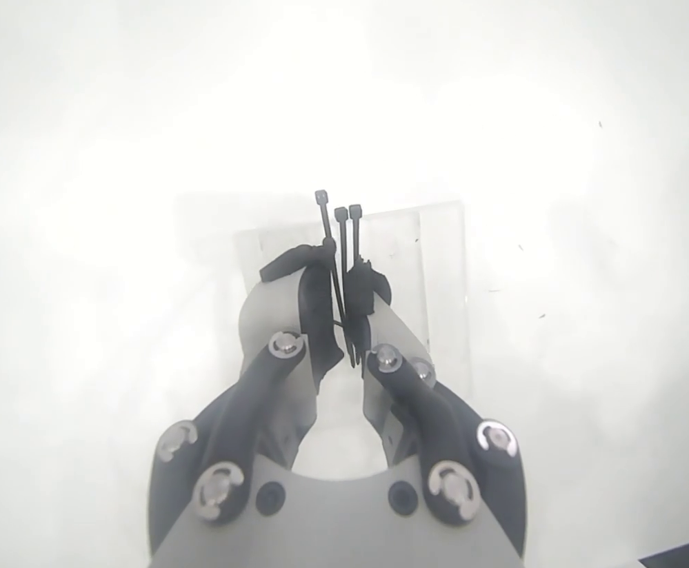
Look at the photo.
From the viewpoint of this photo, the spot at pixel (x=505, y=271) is 182 mm away.
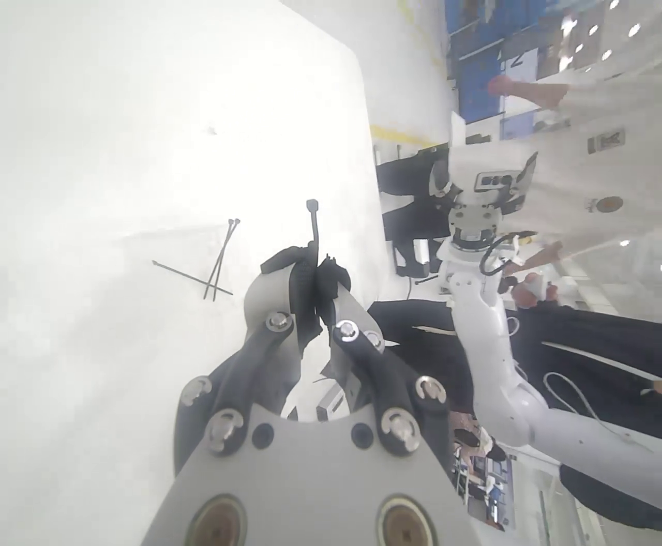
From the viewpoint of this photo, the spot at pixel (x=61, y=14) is 178 mm away.
